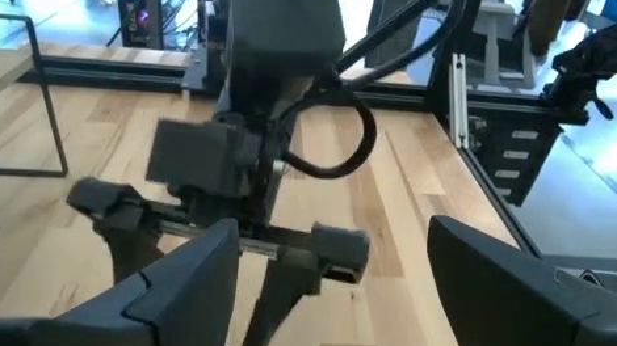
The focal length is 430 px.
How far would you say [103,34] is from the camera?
118.77 inches

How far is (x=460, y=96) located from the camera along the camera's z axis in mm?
675

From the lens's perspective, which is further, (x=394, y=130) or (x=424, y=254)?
(x=394, y=130)

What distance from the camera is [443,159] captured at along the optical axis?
24.33 inches

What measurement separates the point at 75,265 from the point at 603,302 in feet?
1.34

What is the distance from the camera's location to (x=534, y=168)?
808 mm

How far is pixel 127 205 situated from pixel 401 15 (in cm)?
53.8

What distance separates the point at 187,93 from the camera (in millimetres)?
674

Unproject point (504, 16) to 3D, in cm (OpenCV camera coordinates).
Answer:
(94.9, -76.0, 205.9)

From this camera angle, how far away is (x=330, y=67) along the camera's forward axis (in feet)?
0.71

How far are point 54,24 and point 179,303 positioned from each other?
374.5 centimetres

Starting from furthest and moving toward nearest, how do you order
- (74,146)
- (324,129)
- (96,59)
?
1. (96,59)
2. (324,129)
3. (74,146)

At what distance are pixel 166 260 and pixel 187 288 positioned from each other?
0.01 metres

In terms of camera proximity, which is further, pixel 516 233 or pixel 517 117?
pixel 517 117

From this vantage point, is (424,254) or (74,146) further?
(74,146)

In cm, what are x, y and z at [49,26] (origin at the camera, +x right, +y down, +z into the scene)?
(-191.3, -108.0, 302.4)

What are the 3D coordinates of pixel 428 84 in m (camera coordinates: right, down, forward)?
(0.205, -0.152, 0.732)

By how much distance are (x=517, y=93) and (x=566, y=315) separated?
844 mm

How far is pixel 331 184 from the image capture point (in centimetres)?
53.4

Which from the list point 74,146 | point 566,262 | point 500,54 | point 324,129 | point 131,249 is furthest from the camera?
point 500,54

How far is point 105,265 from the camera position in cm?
38.3

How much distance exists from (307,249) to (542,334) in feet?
0.56

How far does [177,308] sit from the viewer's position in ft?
0.21
